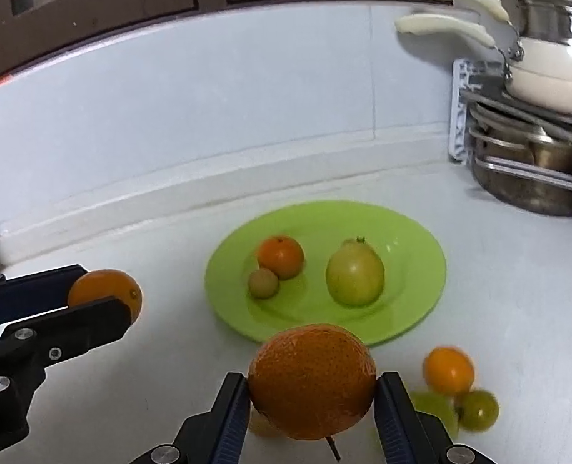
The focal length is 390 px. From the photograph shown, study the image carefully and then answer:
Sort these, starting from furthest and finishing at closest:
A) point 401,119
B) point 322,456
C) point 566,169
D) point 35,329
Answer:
point 401,119, point 566,169, point 322,456, point 35,329

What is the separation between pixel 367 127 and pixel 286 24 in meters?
0.191

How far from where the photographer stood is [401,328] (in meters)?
0.270

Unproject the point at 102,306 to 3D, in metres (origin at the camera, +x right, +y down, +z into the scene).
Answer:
(-0.072, 0.027, 0.136)

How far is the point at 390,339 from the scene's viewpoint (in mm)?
285

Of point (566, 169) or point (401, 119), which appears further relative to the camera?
point (401, 119)

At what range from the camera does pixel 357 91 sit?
1.660ft

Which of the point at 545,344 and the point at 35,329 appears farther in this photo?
the point at 545,344

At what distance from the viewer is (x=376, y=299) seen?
12.10 inches

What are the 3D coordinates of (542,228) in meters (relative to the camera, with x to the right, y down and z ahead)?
(0.309, -0.012, 0.393)

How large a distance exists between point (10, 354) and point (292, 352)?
0.090 metres

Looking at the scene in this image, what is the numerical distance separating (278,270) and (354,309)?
78 mm

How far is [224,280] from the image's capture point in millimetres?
349

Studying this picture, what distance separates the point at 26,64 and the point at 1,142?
120 mm

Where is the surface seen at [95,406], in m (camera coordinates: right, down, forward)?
(-0.154, 0.133, 0.256)

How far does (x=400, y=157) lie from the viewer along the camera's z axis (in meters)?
0.554

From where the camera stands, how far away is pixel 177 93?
452mm

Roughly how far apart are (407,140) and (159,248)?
0.380 metres

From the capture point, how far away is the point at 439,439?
0.078m

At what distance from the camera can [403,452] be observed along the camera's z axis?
0.076m

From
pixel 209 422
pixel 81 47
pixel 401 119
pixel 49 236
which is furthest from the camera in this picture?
pixel 401 119

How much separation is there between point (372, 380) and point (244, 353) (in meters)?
0.198

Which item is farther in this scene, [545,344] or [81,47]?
[81,47]
